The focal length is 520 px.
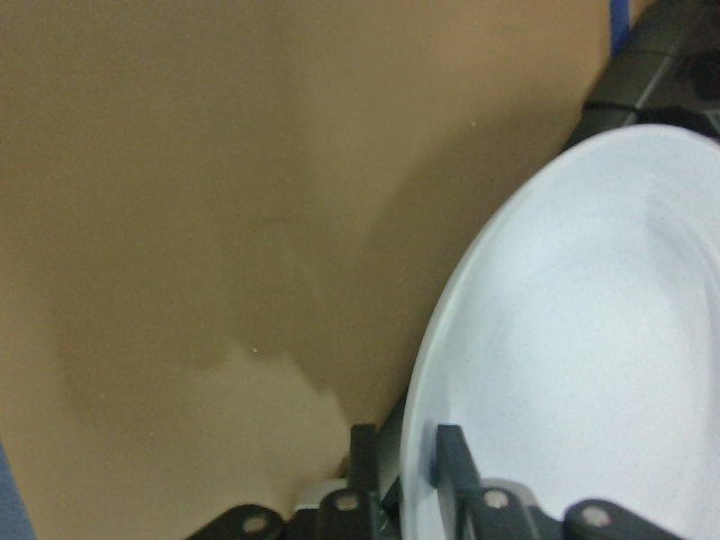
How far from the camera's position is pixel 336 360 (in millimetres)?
182

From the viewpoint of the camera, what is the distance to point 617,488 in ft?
0.66

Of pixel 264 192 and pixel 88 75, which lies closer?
pixel 88 75

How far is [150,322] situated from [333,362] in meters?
0.06

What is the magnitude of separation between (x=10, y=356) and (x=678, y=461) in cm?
24.2

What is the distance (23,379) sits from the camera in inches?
5.80

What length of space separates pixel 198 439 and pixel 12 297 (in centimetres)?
6.9

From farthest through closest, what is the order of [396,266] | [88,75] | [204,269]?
[396,266] > [204,269] > [88,75]

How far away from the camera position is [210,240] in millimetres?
159

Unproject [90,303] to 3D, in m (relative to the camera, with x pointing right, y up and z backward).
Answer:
(-0.078, -0.009, -0.150)

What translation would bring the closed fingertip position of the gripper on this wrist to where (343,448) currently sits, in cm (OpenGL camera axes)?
(-1.9, -0.7, -2.9)

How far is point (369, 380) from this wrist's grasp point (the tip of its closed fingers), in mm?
35

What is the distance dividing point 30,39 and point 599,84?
0.18 meters

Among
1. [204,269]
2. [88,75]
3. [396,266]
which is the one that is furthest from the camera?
[396,266]

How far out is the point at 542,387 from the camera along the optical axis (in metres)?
0.18

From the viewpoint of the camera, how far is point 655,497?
0.679ft

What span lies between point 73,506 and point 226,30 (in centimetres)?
15.0

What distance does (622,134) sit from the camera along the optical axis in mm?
155

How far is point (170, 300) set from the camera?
15.8cm

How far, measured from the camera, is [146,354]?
0.16 meters

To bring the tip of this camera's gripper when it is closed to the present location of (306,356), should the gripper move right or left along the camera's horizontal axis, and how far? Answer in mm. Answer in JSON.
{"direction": "left", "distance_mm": 32}

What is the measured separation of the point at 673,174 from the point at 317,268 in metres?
0.12

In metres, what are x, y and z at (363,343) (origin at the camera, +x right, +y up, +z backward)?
(0.000, -0.025, -0.185)

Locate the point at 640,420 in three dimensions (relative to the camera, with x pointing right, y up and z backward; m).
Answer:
(0.108, -0.057, -0.202)

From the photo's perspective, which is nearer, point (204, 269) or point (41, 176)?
point (41, 176)

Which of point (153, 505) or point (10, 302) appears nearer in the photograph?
point (10, 302)

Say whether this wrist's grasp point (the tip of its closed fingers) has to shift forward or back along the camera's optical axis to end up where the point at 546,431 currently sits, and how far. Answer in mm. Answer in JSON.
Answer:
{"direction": "forward", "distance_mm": 23}
